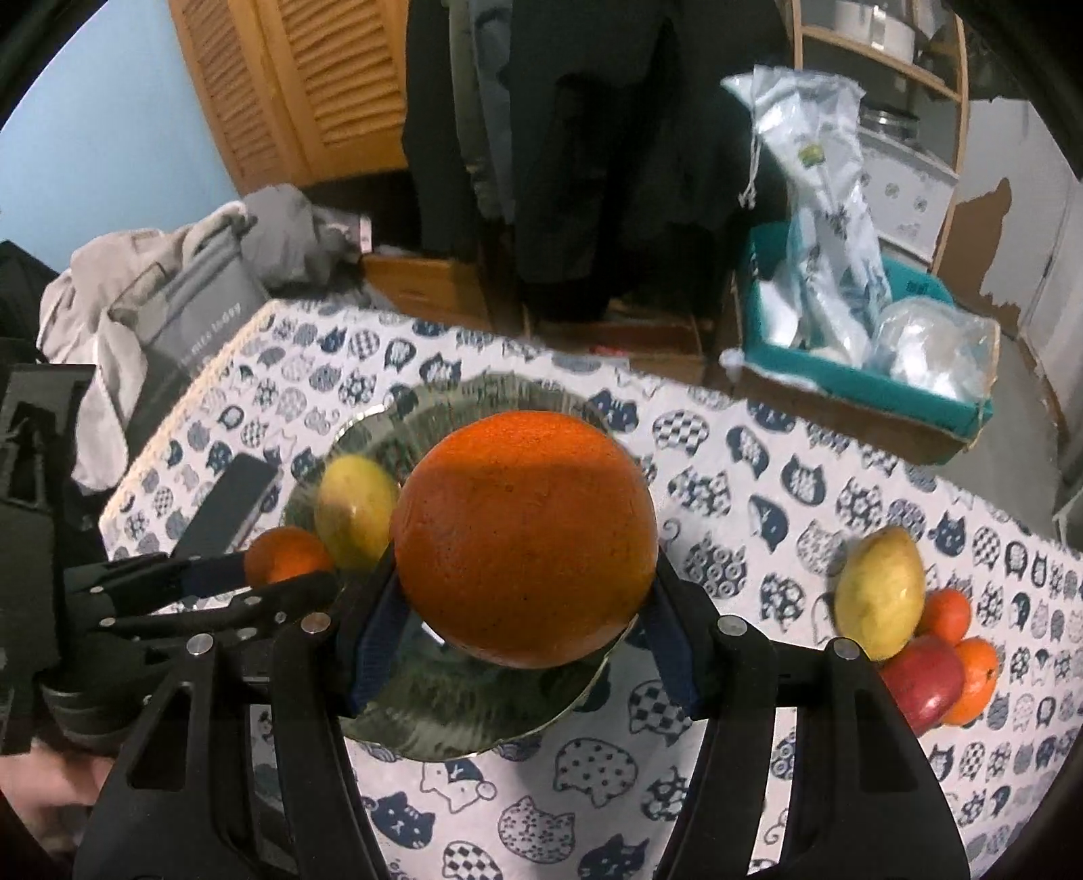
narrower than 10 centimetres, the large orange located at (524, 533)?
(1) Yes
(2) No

1

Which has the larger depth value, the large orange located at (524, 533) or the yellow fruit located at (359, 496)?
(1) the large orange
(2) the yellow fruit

2

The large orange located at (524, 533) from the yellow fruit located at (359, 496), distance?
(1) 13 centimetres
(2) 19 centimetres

2

